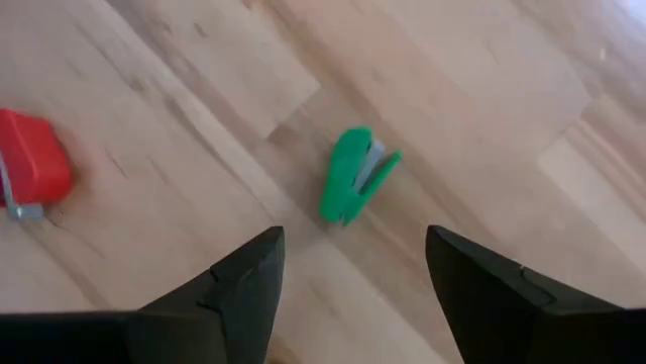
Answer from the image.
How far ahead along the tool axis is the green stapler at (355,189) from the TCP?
0.9 in.
